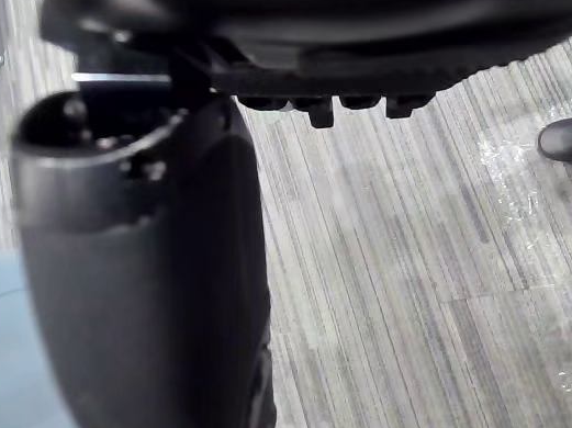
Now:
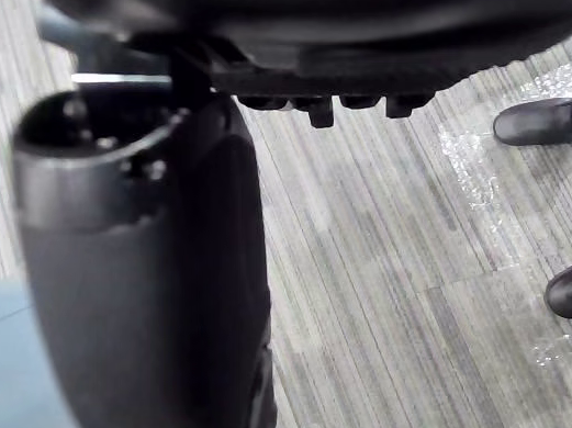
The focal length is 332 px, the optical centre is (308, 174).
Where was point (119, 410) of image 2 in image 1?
on the gripper
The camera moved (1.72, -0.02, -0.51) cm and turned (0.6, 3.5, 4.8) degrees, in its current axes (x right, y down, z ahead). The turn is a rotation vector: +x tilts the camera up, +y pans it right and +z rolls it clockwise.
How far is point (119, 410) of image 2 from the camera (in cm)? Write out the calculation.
In image 1: it moves with the camera, so can't triangulate
Depth by eye ≈ 5.0 cm
